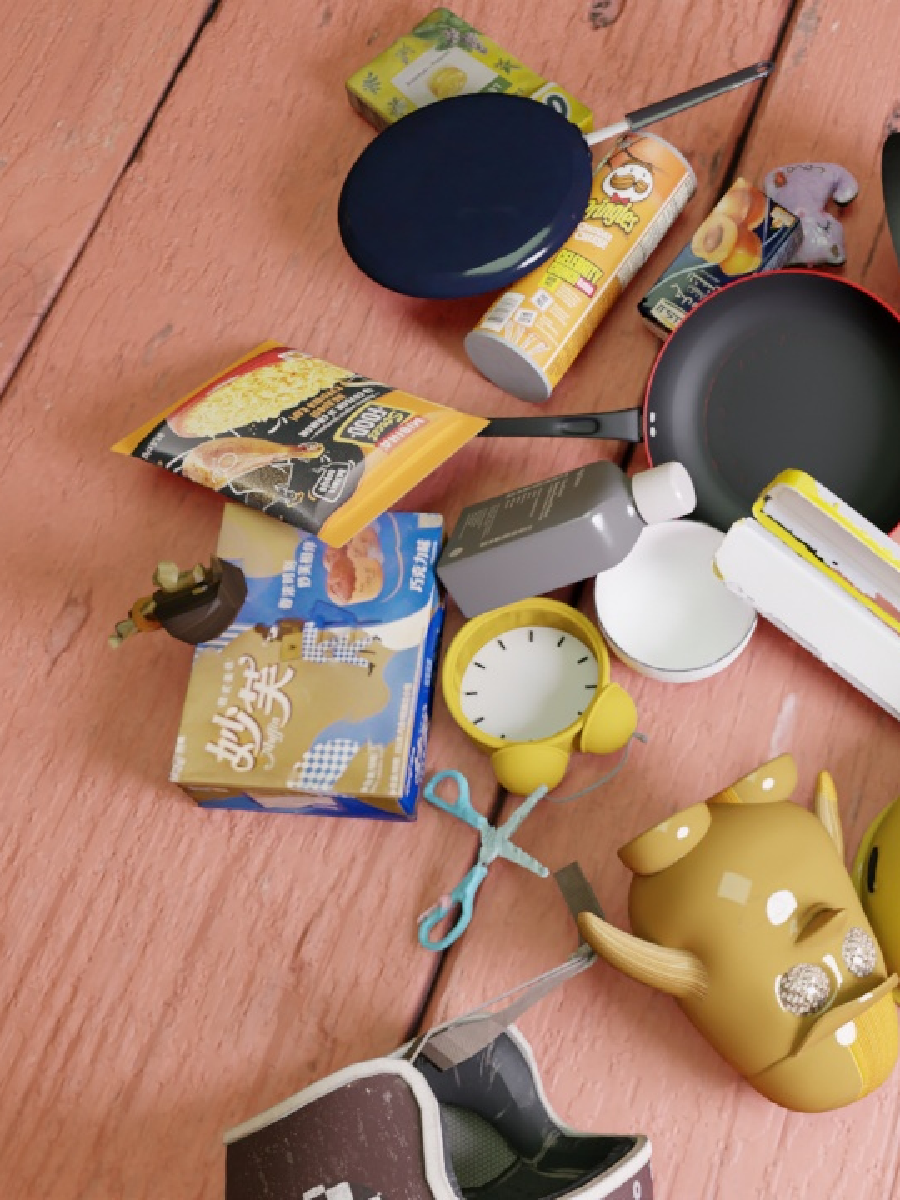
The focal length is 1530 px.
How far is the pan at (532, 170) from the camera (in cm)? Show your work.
Edge pixels: (342, 241), (772, 66)
Physical size across the view ≈ 35.3 cm
Apparent size = sqrt((772 - 342)^2 + (241 - 66)^2) = 464 px
Depth = focal length * physical size / apparent size = 1530 * 35.3 / 464 = 116.4 cm
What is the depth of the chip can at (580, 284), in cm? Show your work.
Edge pixels: (668, 143), (495, 385)
Physical size across the view ≈ 22.7 cm
Apparent size = sqrt((668 - 495)^2 + (385 - 143)^2) = 297 px
Depth = focal length * physical size / apparent size = 1530 * 22.7 / 297 = 116.9 cm
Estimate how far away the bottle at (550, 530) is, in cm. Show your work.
Edge pixels: (436, 572), (692, 484)
Physical size across the view ≈ 18.5 cm
Apparent size = sqrt((692 - 436)^2 + (572 - 484)^2) = 271 px
Depth = focal length * physical size / apparent size = 1530 * 18.5 / 271 = 104.4 cm
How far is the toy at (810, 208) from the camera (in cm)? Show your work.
Edge pixels: (812, 162), (811, 267)
Physical size across the view ≈ 8.3 cm
Apparent size = sqrt((812 - 811)^2 + (267 - 162)^2) = 105 px
Depth = focal length * physical size / apparent size = 1530 * 8.3 / 105 = 120.9 cm
